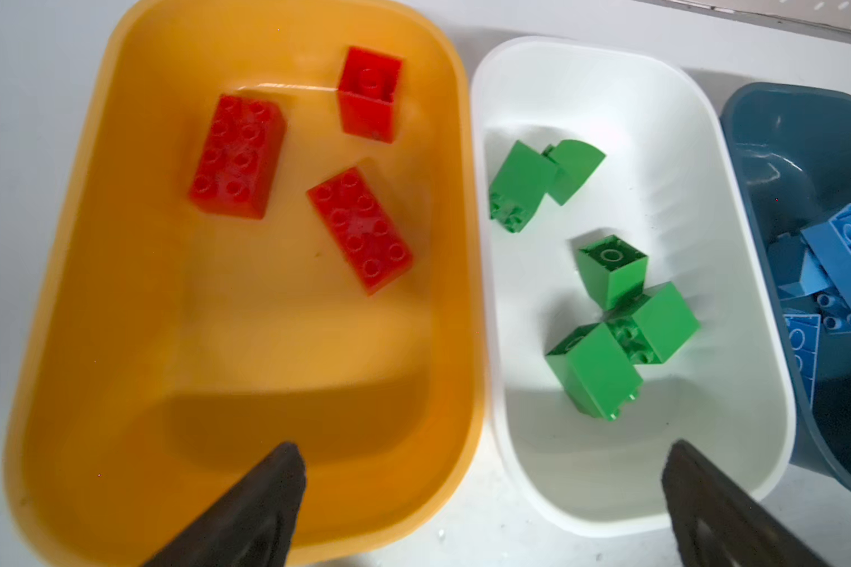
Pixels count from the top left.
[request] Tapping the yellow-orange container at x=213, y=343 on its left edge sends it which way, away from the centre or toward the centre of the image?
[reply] toward the centre
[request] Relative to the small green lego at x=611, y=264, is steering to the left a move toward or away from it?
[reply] away from
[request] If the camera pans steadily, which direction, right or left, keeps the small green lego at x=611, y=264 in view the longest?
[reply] right
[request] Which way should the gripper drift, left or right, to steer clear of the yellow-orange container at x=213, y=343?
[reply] right
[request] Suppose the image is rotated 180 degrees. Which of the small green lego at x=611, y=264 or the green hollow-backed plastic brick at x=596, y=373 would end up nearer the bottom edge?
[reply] the small green lego
